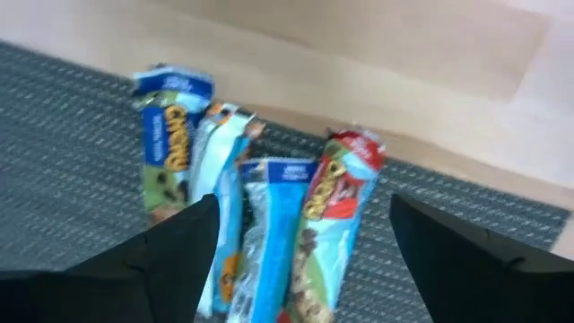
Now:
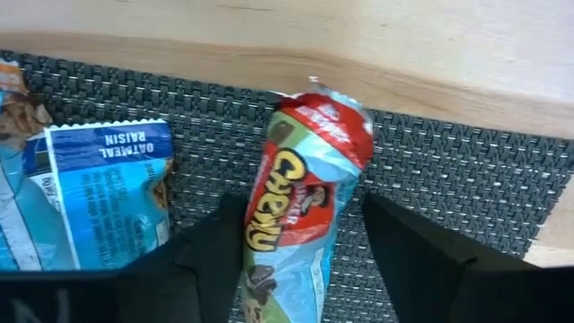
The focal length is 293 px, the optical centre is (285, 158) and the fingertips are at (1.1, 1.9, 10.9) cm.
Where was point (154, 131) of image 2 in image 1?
[309, 167]
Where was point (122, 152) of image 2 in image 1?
[294, 176]
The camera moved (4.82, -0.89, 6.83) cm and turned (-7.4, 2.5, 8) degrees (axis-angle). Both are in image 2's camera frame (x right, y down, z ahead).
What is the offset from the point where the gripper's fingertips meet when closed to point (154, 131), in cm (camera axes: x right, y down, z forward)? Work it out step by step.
Match in image 1: (309, 167)
Lens distortion: small
Without the rotation = (309, 167) rotated by (7.4, -2.5, -8) degrees = (295, 127)
Parallax in x = 295 - 154 = 141 px
Pixels from centre = 295 - 285 = 10 px
Depth = (focal length * move right - pixels from centre * move ahead) / parallax = (293 * 4.82 - 10 * 6.83) / 141 = (1412.26 - 68.3) / 141 = 1343.96 / 141 = 9.5 cm
Right of the camera = (x - centre x) * depth / focal length = (154 - 285) * 9.5 / 293 = -4.2 cm
Down from the camera = (y - centre y) * depth / focal length = (131 - 158) * 9.5 / 293 = -0.9 cm
Offset = (right, down, depth) - fingertips = (-4.2, -0.9, 9.5) - (1.1, 1.9, 10.9) = (-5.3, -2.8, -1.4) cm
Is that point where the fingertips would close? no
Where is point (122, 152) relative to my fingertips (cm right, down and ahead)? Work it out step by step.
Match in image 1: (294, 176)
Lens distortion: small
Without the rotation = (294, 176) rotated by (7.4, -2.5, -8) degrees = (281, 138)
Parallax in x = 281 - 122 = 159 px
Pixels from centre = 281 - 285 = -4 px
Depth = (focal length * move right - pixels from centre * move ahead) / parallax = (293 * 4.82 - (-4) * 6.83) / 159 = (1412.26 - (-27.32)) / 159 = 1439.58 / 159 = 9.1 cm
Right of the camera = (x - centre x) * depth / focal length = (122 - 285) * 9.1 / 293 = -5.1 cm
Down from the camera = (y - centre y) * depth / focal length = (152 - 158) * 9.1 / 293 = -0.2 cm
Offset = (right, down, depth) - fingertips = (-5.1, -0.2, 9.1) - (1.1, 1.9, 10.9) = (-6.2, -2.1, -1.8) cm
Is that point where the fingertips would close? no
